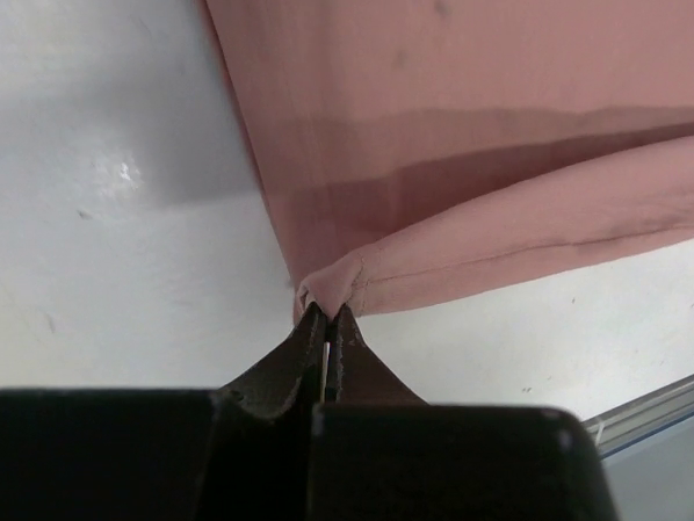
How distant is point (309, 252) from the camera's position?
8.35 inches

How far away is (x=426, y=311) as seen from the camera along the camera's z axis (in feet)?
0.868

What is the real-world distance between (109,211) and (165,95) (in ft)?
0.162

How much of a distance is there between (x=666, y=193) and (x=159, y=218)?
26.6 centimetres

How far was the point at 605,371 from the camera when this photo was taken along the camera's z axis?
386mm

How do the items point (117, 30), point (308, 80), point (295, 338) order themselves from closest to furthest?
point (295, 338) → point (117, 30) → point (308, 80)

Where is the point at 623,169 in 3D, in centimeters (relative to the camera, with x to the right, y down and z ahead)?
(14.5, -4.7, 23.5)

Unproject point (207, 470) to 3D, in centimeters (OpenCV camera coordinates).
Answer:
(-1.1, 1.6, 3.5)

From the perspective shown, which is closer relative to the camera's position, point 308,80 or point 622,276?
point 308,80

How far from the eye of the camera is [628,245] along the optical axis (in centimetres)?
26.9

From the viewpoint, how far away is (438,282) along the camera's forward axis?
234 mm

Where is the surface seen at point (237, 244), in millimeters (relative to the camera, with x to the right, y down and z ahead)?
(-48, -7, 199)

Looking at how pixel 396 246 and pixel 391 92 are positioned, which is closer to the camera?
pixel 391 92

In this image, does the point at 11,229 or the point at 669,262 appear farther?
the point at 669,262

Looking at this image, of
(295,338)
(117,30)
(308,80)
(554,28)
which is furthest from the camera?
(554,28)

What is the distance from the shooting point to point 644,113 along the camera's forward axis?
23.7cm

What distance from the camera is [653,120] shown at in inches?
9.49

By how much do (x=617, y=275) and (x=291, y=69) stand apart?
271 mm

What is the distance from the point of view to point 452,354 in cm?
29.5

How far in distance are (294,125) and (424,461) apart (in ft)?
0.541

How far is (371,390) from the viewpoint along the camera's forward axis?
0.079 m

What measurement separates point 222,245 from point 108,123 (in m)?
0.064

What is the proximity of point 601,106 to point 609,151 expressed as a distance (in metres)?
0.026
